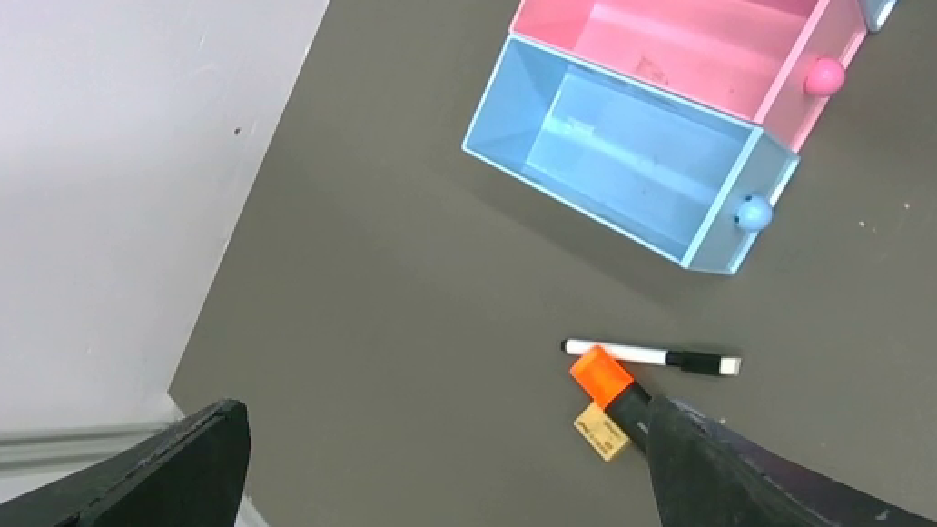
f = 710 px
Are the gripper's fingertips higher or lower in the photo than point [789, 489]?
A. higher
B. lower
A.
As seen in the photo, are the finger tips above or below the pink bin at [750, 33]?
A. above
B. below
B.
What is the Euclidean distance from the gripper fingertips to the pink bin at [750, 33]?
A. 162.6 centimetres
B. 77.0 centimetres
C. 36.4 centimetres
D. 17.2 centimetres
C.
